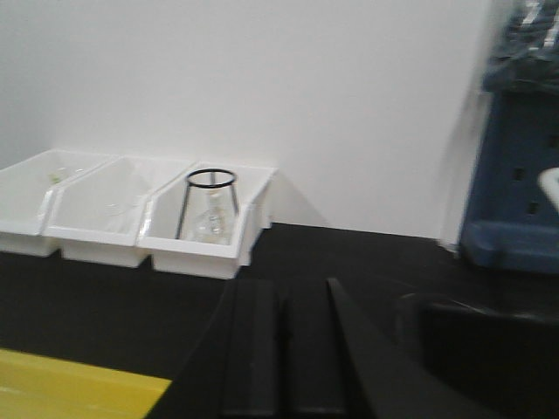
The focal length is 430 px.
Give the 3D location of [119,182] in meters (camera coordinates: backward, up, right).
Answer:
(-0.844, 0.027, -0.312)

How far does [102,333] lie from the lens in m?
0.559

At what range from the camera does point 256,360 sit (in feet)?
0.257

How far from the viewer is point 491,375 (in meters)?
0.518

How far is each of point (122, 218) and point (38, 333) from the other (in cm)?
31.1

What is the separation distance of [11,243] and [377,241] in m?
0.630

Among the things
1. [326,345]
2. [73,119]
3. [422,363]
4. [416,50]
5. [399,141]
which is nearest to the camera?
[326,345]

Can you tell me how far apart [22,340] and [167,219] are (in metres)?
0.256

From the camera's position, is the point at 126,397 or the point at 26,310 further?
the point at 26,310

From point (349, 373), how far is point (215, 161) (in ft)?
2.567

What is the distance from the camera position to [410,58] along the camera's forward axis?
696mm

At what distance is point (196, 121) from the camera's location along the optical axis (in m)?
0.814

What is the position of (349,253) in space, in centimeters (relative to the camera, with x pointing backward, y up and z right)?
(-75.1, -9.9, 12.3)

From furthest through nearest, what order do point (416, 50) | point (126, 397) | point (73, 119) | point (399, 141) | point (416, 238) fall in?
point (73, 119), point (416, 238), point (399, 141), point (416, 50), point (126, 397)

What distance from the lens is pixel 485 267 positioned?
2.319ft

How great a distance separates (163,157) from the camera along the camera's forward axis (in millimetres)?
859

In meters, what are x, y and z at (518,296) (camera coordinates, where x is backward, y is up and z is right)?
(-0.643, -0.147, 0.353)

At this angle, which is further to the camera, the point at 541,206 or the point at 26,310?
the point at 541,206

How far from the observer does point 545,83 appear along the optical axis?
1.915ft

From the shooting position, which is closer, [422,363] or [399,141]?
[422,363]

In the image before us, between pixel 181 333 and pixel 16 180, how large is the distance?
0.485 meters

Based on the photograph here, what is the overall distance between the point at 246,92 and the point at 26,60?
438 millimetres

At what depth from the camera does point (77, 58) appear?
0.811 meters
